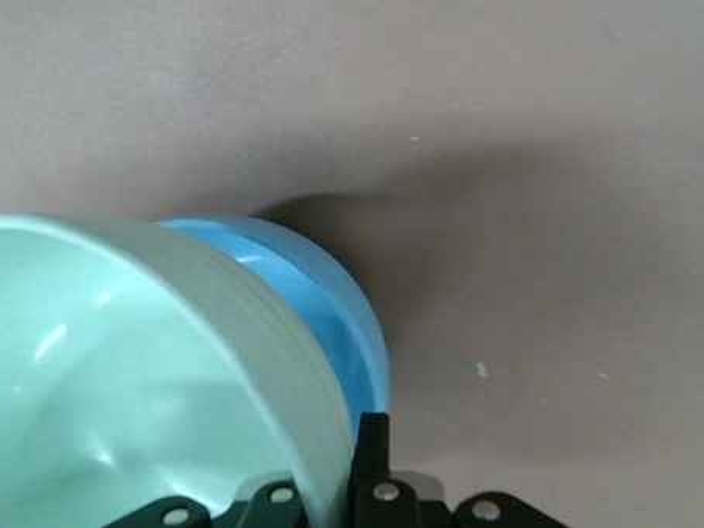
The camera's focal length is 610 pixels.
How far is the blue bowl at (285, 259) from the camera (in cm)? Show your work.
True size ≈ 8.6 cm
Opposite edges: (225, 216), (389, 391)
Size in the image = √((389 − 225)² + (391 − 216)²) = 240 px
Depth = focal length × true size / size in the image = 610 × 8.6 / 240 = 21.9 cm
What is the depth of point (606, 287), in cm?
22.8
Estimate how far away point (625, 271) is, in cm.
22.5
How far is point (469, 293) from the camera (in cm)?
24.5
